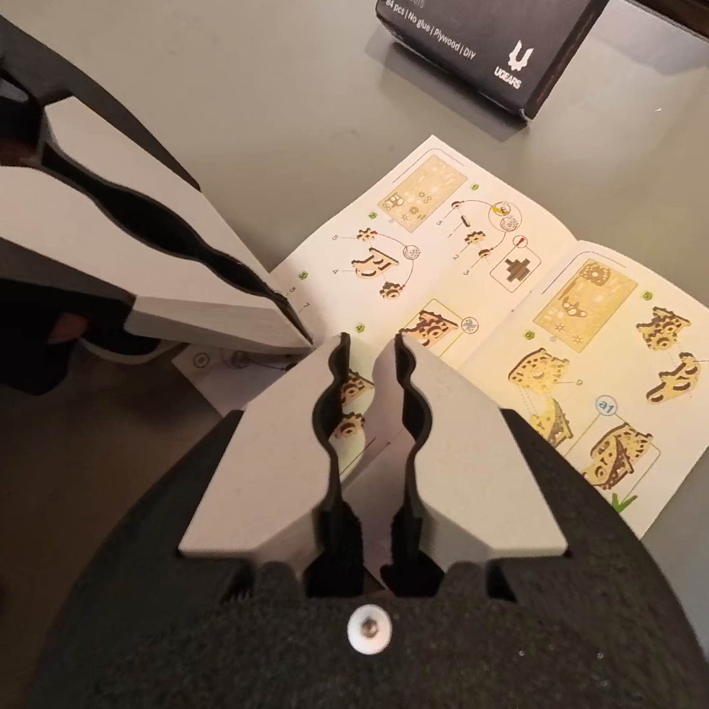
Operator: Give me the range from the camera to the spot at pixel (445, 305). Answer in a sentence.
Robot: From the viewpoint of this photo, the spot at pixel (445, 305) is 15.9 cm away.
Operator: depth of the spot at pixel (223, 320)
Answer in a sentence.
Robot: The z-distance from the camera to the spot at pixel (223, 320) is 12.0 cm.
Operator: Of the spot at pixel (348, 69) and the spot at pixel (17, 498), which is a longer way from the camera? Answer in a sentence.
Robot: Comparing how far the spot at pixel (348, 69) and the spot at pixel (17, 498) are from the camera, the farther is the spot at pixel (348, 69).
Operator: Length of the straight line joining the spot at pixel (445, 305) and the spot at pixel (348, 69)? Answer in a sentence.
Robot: Going straight from the spot at pixel (445, 305) to the spot at pixel (348, 69) covers 14.6 cm.
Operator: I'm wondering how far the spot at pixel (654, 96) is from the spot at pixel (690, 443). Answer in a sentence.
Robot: The direct distance between the spot at pixel (690, 443) and the spot at pixel (654, 96) works out to 17.9 cm.
